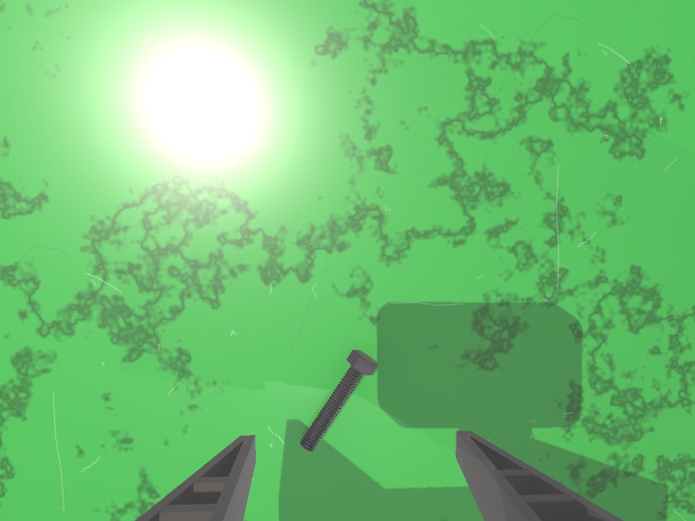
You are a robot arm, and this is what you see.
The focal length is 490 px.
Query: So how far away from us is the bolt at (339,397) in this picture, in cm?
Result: About 17.4 centimetres.
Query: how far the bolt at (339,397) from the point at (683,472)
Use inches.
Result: About 5.5 inches.
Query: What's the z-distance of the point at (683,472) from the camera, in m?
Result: About 0.191 metres.
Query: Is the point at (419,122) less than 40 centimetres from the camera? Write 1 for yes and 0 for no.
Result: 1
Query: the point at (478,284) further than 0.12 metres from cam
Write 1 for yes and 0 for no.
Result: 1
